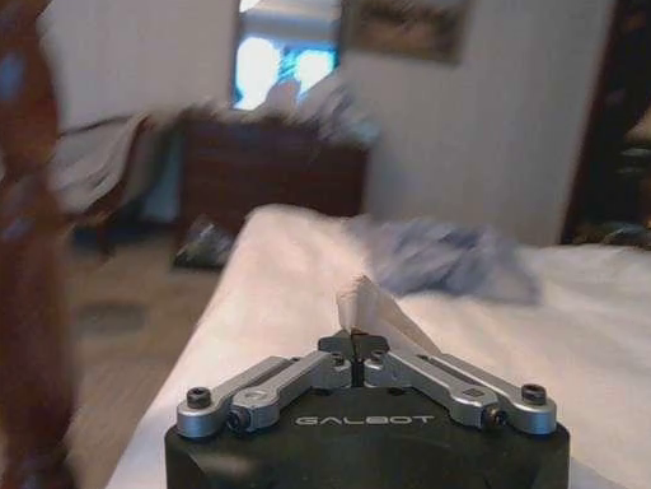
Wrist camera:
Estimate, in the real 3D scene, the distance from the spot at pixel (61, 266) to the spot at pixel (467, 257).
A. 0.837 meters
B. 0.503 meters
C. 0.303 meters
A

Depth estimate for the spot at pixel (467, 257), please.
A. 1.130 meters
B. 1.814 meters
A

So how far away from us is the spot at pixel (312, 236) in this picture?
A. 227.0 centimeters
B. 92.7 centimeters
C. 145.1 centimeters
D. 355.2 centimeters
C

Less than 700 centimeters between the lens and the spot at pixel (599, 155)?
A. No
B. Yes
B

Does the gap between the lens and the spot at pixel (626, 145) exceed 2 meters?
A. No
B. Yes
B

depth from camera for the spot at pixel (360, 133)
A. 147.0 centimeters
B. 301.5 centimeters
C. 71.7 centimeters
B

